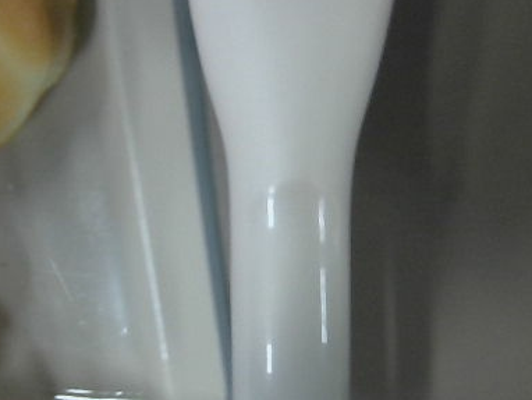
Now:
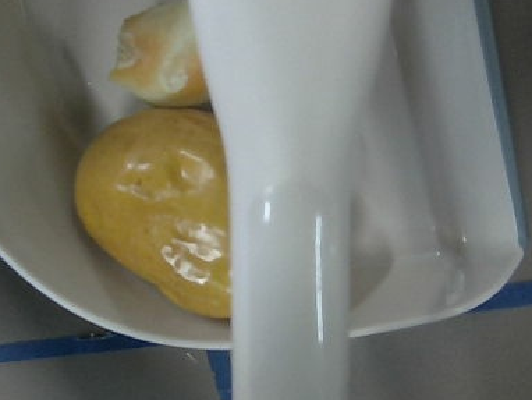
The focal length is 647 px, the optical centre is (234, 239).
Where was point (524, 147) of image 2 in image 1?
hidden
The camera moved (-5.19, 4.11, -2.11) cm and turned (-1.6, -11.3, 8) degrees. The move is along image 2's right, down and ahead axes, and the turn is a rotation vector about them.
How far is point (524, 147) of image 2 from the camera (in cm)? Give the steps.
In image 1: hidden, so can't triangulate
Estimated depth ≈ 21.5 cm
